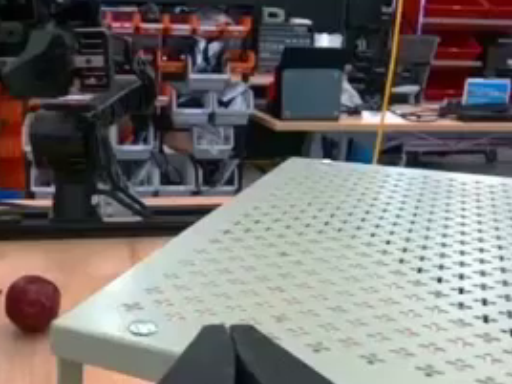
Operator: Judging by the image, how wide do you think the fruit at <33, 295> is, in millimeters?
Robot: 43mm
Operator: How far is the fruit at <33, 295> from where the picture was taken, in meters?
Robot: 0.500m
